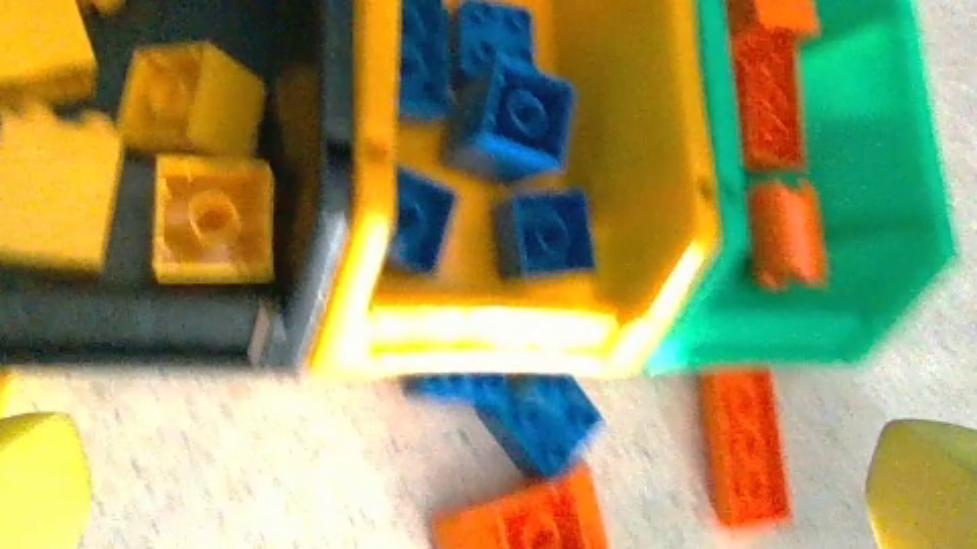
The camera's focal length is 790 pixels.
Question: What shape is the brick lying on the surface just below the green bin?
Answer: It is a long, narrow rectangular block.

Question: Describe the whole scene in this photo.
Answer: Three bins, one black, one yellow and one green, stand side by side on a pale speckled surface and hold yellow, blue and orange-red toy bricks respectively. A few blue and orange-red bricks lie loose in front of the bins. Two yellow gripper fingertips show at the lower left and right edges.

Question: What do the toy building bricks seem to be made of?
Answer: Hard plastic

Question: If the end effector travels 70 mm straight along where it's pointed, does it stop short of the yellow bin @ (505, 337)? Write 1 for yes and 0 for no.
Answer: 1

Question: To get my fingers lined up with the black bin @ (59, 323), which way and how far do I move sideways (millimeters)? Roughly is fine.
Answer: 109 mm to the left.

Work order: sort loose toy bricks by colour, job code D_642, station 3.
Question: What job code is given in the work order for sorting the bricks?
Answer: The job code is D_642.

